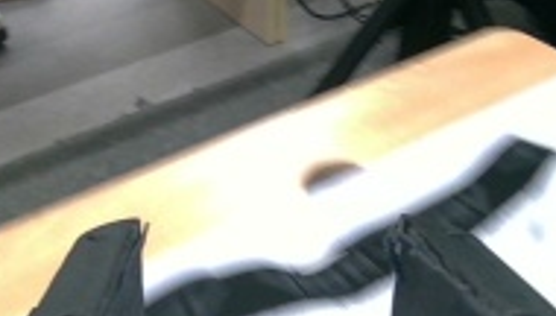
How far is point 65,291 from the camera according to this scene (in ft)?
0.25

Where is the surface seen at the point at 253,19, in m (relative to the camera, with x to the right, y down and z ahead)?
(-0.073, -0.366, 1.751)

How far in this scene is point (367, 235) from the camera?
1.192 feet

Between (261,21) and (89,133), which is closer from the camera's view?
(89,133)

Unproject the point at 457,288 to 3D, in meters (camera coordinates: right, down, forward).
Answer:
(0.023, 0.017, 0.084)

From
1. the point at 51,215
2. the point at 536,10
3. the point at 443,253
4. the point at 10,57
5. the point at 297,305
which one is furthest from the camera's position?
the point at 10,57

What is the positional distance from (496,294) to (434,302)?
11 millimetres

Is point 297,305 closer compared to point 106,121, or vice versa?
point 297,305

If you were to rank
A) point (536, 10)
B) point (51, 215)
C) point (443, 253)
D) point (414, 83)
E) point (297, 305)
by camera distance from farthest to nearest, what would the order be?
point (536, 10) > point (414, 83) > point (51, 215) > point (297, 305) > point (443, 253)

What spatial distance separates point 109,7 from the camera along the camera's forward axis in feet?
6.19

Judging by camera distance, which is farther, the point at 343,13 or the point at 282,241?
the point at 343,13

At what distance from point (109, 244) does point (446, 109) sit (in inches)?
16.89

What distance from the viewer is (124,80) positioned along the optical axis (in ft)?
5.24

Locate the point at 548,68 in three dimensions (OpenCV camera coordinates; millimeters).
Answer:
(210, -68, 537)

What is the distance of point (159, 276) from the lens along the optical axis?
33.5 cm

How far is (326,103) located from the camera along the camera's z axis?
1.631ft

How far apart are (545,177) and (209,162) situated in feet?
0.69

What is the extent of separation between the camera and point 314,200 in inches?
15.11

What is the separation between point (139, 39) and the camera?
1.75 metres

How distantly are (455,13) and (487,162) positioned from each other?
3.742ft

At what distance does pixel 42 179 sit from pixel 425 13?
91.0 cm

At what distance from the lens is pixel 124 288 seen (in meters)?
0.09

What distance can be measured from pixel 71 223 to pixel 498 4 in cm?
128.6
